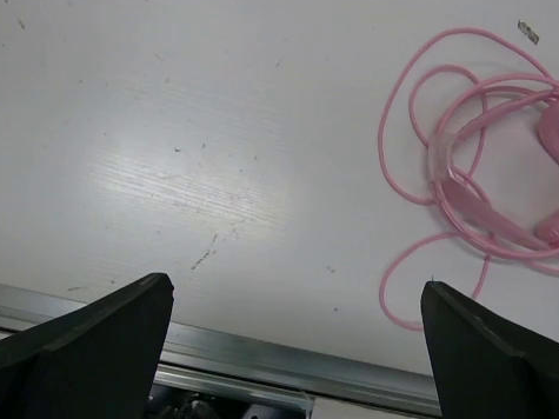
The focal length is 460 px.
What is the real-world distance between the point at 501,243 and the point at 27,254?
0.47 m

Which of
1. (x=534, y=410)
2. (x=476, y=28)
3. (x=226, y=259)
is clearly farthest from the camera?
(x=476, y=28)

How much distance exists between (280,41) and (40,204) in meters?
0.28

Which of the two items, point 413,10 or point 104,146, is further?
point 413,10

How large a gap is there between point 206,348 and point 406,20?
15.44 inches

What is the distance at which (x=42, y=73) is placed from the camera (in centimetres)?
45.5

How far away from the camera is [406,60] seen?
0.48 m

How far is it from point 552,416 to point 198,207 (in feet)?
1.35

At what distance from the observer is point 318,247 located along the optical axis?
1.510 ft

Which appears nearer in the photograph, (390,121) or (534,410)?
(534,410)

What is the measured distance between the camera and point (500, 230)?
18.07 inches

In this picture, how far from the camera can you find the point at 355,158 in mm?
470

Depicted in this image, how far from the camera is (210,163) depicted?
46.0 centimetres

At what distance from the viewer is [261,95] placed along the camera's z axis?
468 millimetres

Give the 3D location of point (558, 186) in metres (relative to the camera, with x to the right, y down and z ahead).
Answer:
(0.304, -0.026, 0.482)

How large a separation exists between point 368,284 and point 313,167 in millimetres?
130

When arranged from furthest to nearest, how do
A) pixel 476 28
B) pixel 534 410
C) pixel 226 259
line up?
pixel 476 28 > pixel 226 259 > pixel 534 410

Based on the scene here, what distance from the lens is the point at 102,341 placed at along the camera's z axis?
0.346ft

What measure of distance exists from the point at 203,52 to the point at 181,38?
24 mm

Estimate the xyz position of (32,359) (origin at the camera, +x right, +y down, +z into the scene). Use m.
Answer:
(-0.043, 0.026, 0.082)

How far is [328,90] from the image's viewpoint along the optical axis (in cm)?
47.3

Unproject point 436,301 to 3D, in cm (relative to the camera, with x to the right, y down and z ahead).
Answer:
(4.4, 2.6, 12.6)
